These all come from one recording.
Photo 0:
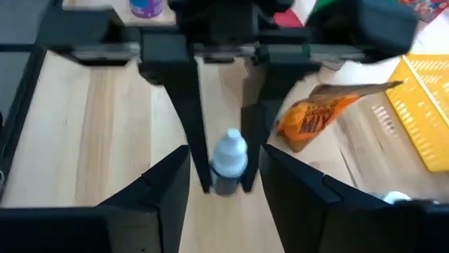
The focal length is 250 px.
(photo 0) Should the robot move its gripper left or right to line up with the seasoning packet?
Right.
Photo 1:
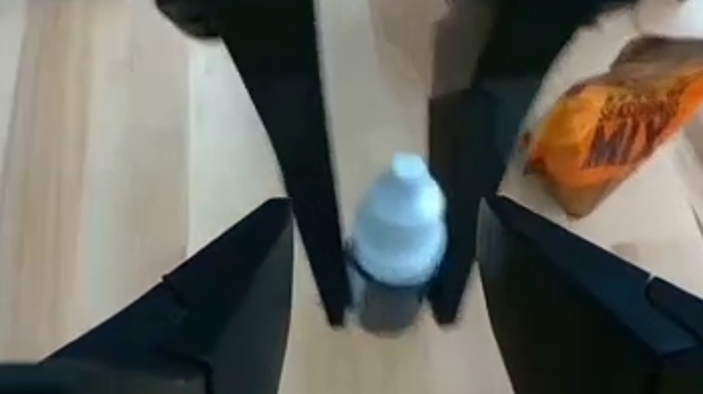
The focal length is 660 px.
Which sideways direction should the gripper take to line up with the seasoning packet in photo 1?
Right.
